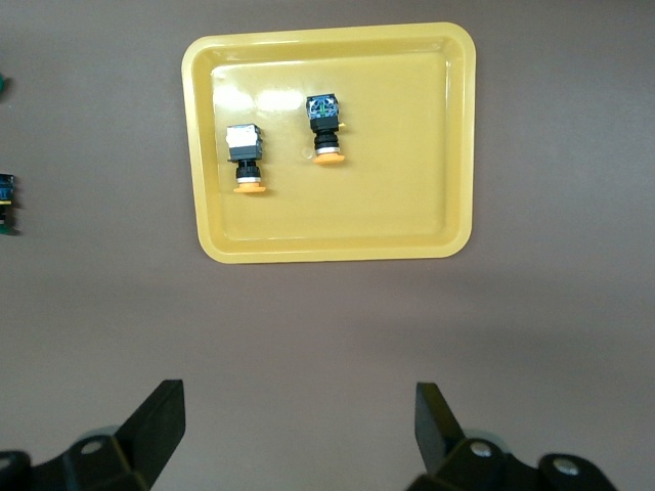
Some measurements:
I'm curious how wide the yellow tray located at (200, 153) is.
My estimate is 0.338 m.
